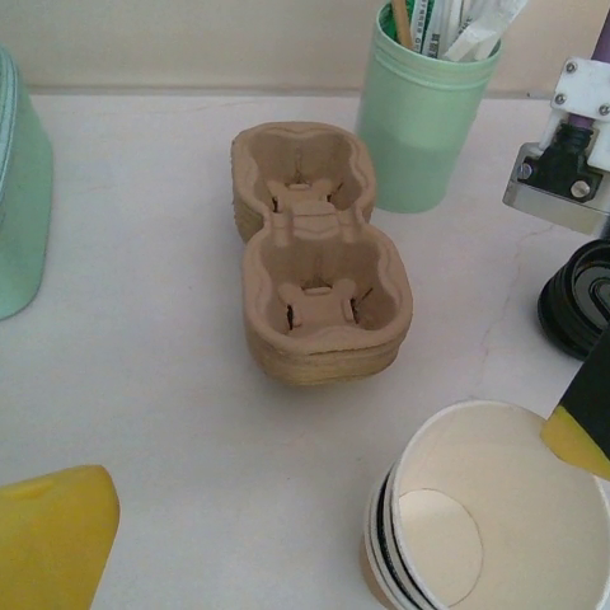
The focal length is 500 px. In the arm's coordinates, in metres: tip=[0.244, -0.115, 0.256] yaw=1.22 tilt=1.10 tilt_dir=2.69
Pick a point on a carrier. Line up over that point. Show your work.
Carrier: at (319, 299)
Where the gripper would land: below the picture
Offset right in the picture ≈ 0.006 m
Offset up in the picture ≈ 0.192 m
Picture right, in the arm's axes = (cos(yaw), sin(yaw)) = (cos(1.22), sin(1.22)) = (0.344, 0.939)
Picture up, in the arm's axes = (-sin(yaw), cos(yaw)) = (-0.939, 0.344)
Move = offset right × picture right + offset up × picture up = 0.006 × (0.344, 0.939) + 0.192 × (-0.939, 0.344) = (-0.178, 0.072) m
New position = tip + move = (0.244, -0.115) + (-0.178, 0.072) = (0.066, -0.043) m
Length of the move = √((-0.178)² + 0.072²) = 0.192 m
Lined up to begin with (within 0.02 m)? 0.192 ≥ 0.02, so no
